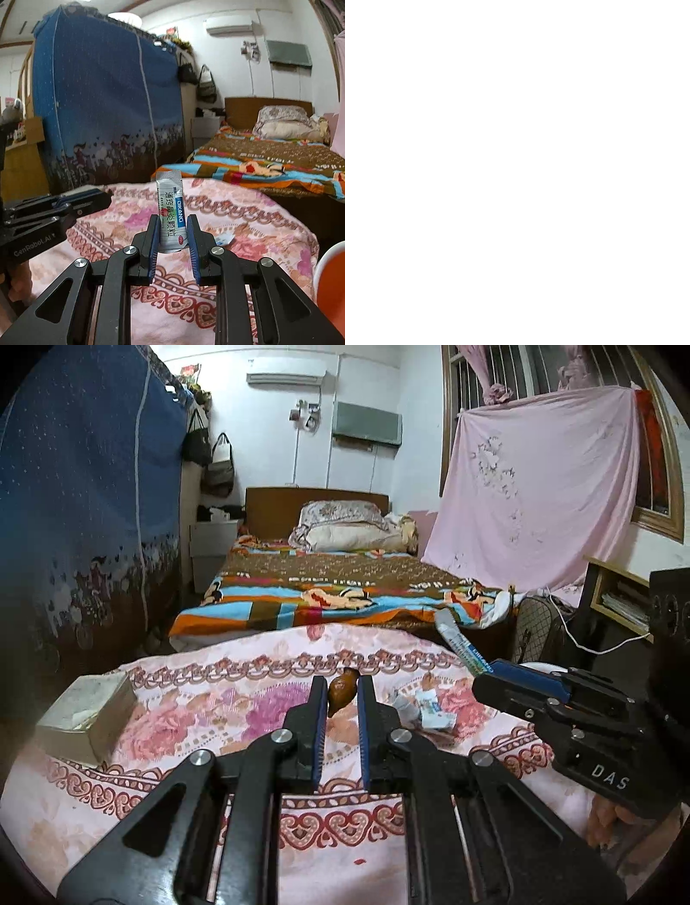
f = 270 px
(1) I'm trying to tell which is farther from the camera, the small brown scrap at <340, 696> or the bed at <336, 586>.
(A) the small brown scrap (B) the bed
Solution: (B)
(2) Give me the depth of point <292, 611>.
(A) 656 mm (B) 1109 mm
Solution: (A)
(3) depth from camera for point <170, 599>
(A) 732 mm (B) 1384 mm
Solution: (B)
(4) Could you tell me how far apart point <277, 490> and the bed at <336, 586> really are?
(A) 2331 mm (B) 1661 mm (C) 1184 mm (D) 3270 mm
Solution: (B)
